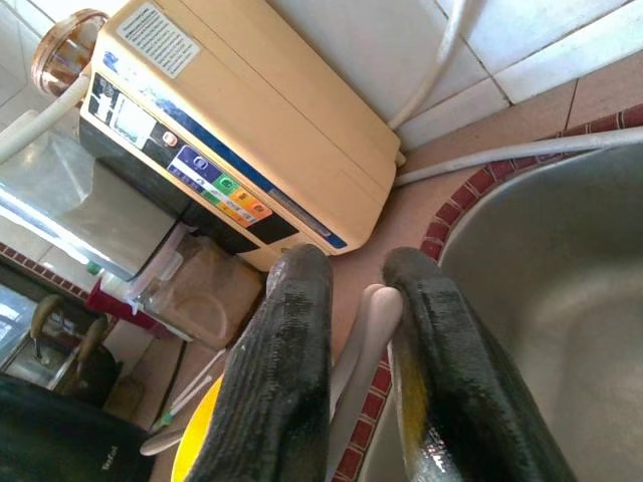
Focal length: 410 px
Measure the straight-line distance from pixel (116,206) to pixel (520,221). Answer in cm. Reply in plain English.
Somewhere around 44.3cm.

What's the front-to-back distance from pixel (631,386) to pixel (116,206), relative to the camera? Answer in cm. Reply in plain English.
That's about 17.5cm.

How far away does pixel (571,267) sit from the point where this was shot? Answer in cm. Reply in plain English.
Estimated at 35.2cm.

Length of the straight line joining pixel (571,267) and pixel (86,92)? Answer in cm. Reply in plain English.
My estimate is 45.7cm.

